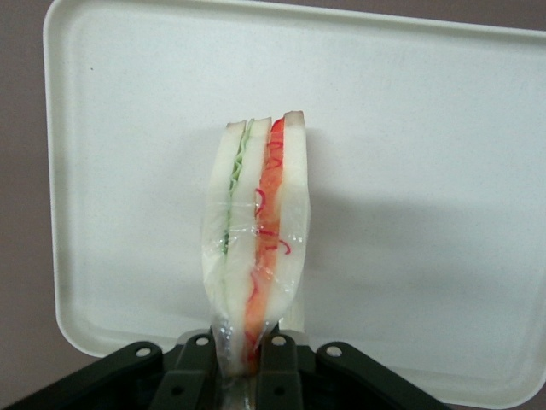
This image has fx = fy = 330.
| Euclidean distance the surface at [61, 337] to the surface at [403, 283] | 28.2 centimeters. |
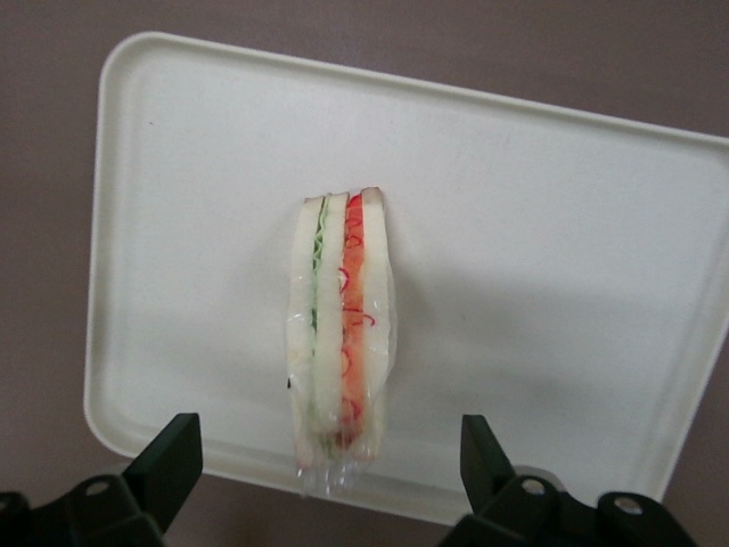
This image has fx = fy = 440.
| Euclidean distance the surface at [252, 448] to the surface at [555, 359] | 20.7 centimeters. |
